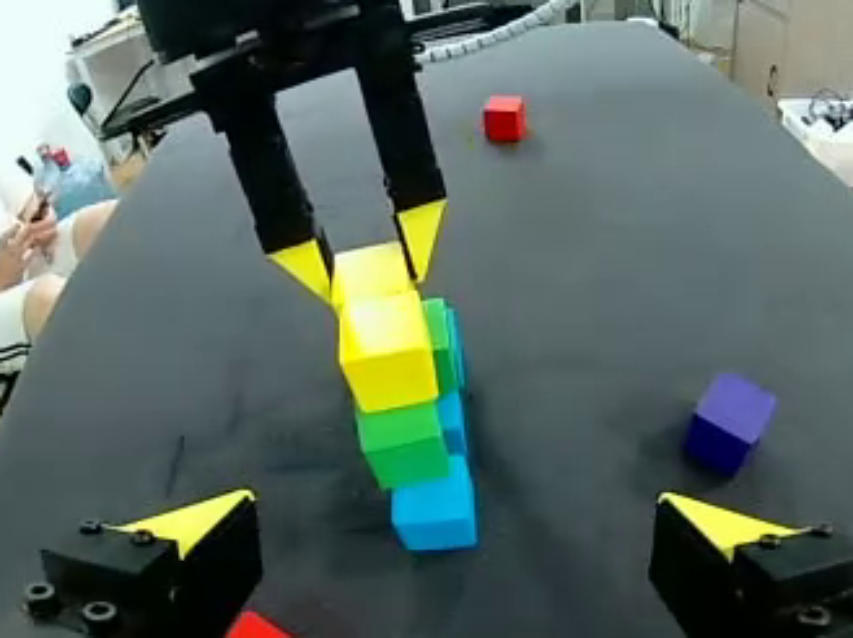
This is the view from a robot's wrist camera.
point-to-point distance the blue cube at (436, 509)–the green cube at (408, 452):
1.1 inches
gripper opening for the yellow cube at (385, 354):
1.3 inches
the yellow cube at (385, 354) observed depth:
7.3 inches
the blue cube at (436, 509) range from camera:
8.0 inches
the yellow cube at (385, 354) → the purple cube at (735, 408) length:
6.0 inches
